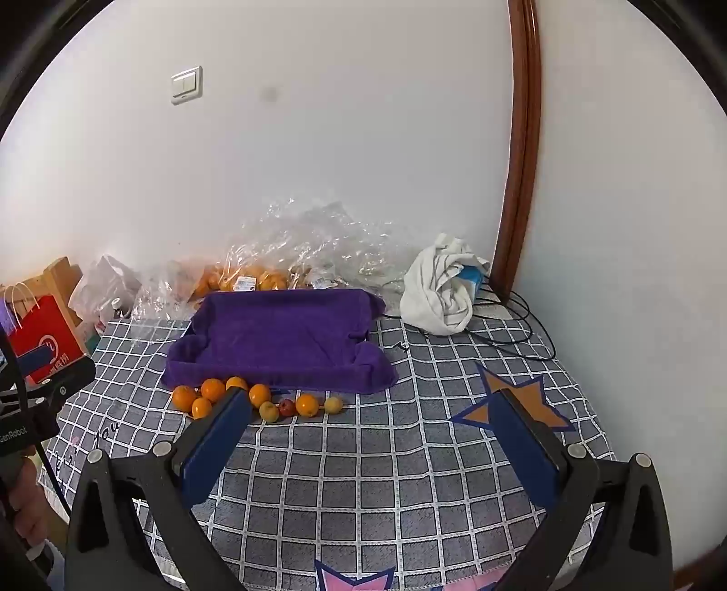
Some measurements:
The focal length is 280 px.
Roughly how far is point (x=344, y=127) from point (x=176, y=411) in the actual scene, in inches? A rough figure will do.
25 inches
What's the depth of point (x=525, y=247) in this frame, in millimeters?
625 millimeters
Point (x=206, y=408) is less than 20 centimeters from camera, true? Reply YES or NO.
NO
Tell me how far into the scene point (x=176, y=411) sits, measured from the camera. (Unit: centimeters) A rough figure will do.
32 centimeters
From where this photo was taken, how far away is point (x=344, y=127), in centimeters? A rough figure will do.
52 centimeters
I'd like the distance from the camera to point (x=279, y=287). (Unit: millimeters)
591 millimeters
